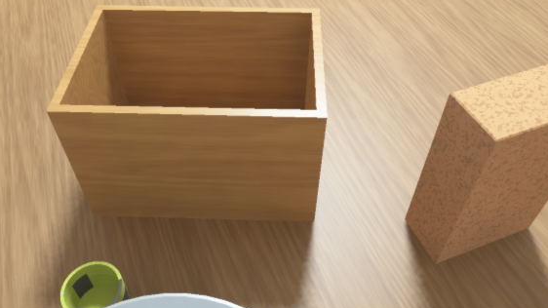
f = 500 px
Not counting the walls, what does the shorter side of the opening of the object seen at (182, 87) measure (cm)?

9.5 centimetres

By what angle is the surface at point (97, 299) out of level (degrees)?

0 deg

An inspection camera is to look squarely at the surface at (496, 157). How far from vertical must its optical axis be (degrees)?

90 deg

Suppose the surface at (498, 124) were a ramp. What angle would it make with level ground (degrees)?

0 deg

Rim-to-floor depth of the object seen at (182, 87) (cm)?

9.7 centimetres

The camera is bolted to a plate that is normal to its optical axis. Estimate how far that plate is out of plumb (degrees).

49 deg

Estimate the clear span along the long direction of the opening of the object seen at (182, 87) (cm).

14.4 centimetres

